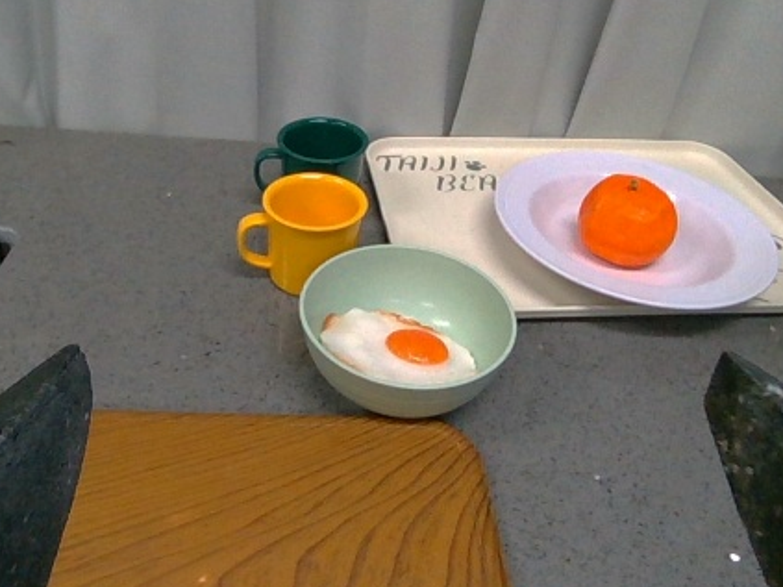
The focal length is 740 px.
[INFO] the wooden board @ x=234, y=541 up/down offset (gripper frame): down by 24.7 cm
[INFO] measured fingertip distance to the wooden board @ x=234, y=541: 30.1 cm
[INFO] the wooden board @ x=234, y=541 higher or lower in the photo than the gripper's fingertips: lower
